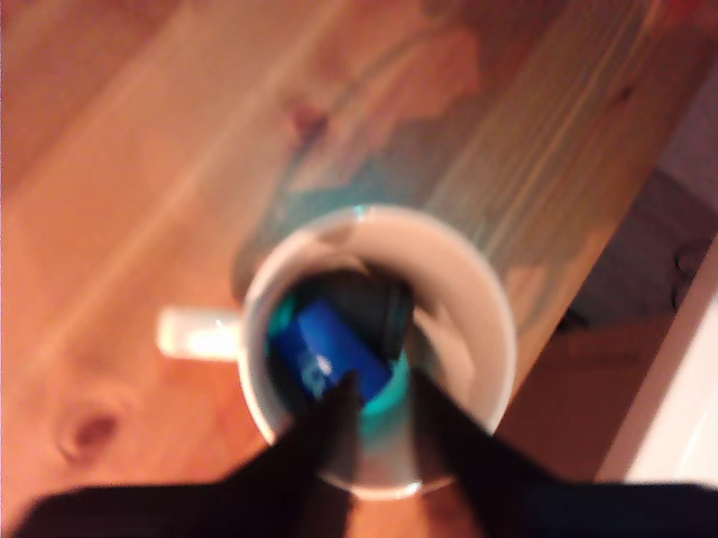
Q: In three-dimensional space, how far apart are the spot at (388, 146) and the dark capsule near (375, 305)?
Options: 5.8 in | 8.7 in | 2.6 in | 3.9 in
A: 3.9 in
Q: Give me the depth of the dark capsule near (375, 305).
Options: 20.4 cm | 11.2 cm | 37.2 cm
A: 20.4 cm
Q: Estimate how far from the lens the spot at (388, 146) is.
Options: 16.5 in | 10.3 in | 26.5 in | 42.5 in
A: 10.3 in
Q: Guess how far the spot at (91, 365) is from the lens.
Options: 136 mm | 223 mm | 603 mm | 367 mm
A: 223 mm
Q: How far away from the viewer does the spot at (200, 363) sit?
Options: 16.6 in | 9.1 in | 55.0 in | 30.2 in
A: 9.1 in
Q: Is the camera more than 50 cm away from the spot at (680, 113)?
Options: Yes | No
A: No
